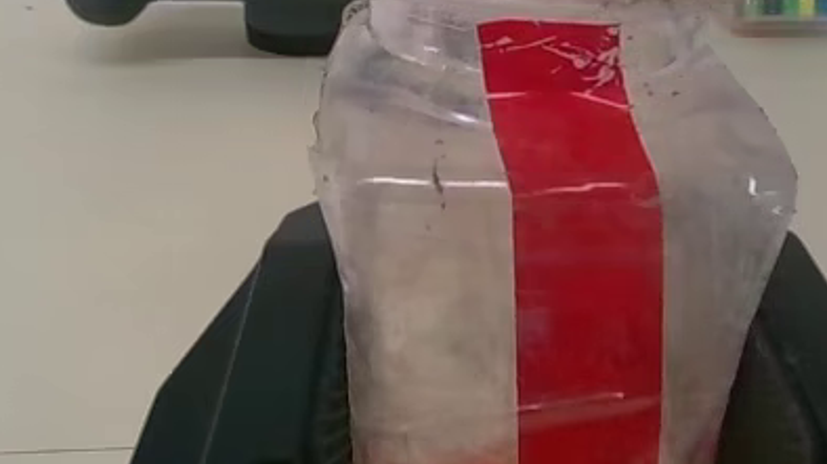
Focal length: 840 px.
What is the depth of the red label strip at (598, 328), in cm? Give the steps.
Actual span: about 1.1 cm
Edge pixels: (517, 334), (661, 325)
Span in the image = sqrt((661 - 517)^2 + (334 - 325)^2) = 144 px
Distance = focal length * actual span / span in the image = 840 * 1.1 / 144 = 6.4 cm
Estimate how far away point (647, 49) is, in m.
0.068
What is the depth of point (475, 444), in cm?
6.7
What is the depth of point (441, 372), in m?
0.066
